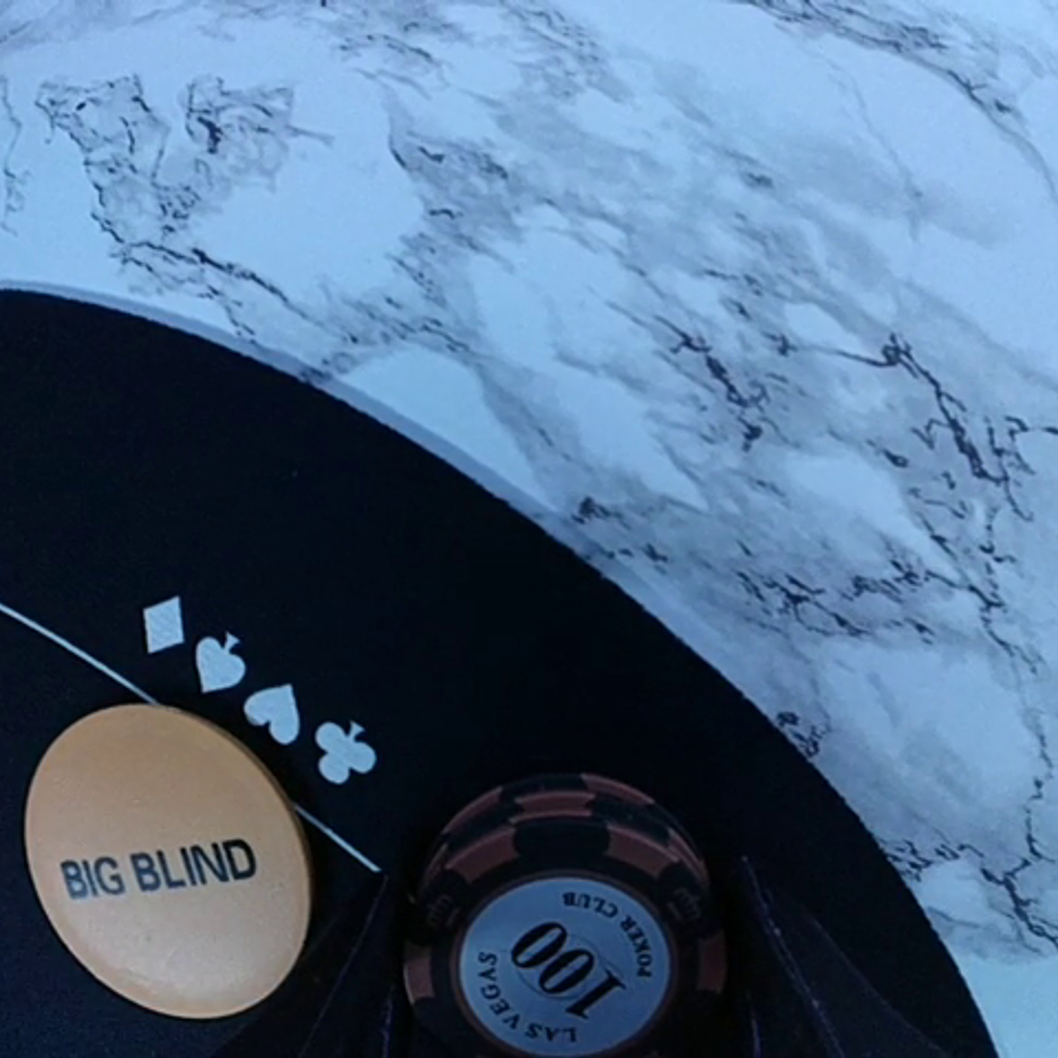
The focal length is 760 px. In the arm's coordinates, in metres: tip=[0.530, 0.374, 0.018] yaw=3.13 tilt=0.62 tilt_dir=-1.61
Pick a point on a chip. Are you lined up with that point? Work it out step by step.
Chip: at (563, 931)
Where the gripper would land if lowered straight down: (569, 908)
Gap right in the image ≈ -0.001 m
Gap up in the image ≈ 0.001 m
Image right, in the arm's axes = (cos(yaw), sin(yaw)) = (cos(3.13), sin(3.13)) = (-1.000, 0.012)
Image up, in the arm's axes = (-sin(yaw), cos(yaw)) = (-0.012, -1.000)
Move = gap right · image right + gap up · image up = -0.001 · (-1.000, 0.012) + 0.001 · (-0.012, -1.000) = (0.001, -0.001) m
Goal = tip + move = (0.530, 0.374) + (0.001, -0.001) = (0.531, 0.373) m
Distance to move = √(0.001² + (-0.001)²) = 0.001 m
Lined up (within 0.02 m)? 0.001 < 0.02, so yes
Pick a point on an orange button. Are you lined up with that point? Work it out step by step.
Orange button: at (166, 838)
Where the gripper would land if lowered straight down: (569, 908)
Gap right in the image ≈ -0.057 m
Gap up in the image ≈ 0.006 m
Image right, in the arm's axes = (cos(yaw), sin(yaw)) = (cos(3.13), sin(3.13)) = (-1.000, 0.012)
Image up, in the arm's axes = (-sin(yaw), cos(yaw)) = (-0.012, -1.000)
Move = gap right · image right + gap up · image up = -0.057 · (-1.000, 0.012) + 0.006 · (-0.012, -1.000) = (0.057, -0.007) m
Goal = tip + move = (0.530, 0.374) + (0.057, -0.007) = (0.587, 0.367) m
Distance to move = √(0.057² + (-0.007)²) = 0.057 m
Lined up (within 0.02 m)? 0.057 ≥ 0.02, so no
